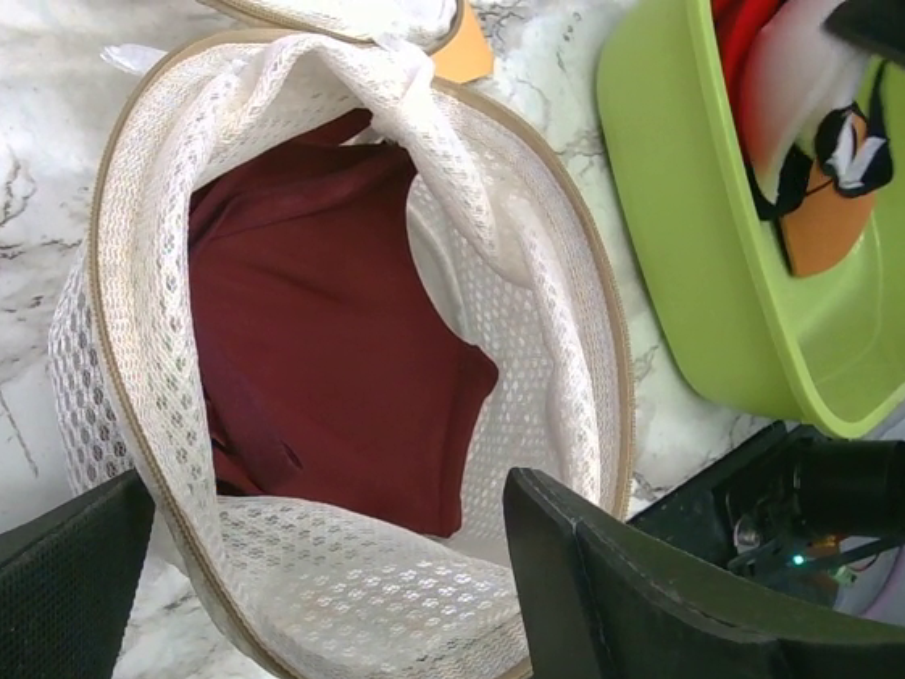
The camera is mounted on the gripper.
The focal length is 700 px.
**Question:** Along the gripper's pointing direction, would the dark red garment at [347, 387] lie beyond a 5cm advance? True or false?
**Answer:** True

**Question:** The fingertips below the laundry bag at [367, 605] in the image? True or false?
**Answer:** False.

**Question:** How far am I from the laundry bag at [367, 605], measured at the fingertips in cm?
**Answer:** approx 3.4cm

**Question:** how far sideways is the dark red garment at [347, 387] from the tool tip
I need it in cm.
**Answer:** Approximately 0.3cm to the right.

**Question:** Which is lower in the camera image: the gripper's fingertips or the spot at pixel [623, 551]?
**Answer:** In the camera image, the spot at pixel [623, 551] appears lower than the gripper's fingertips.

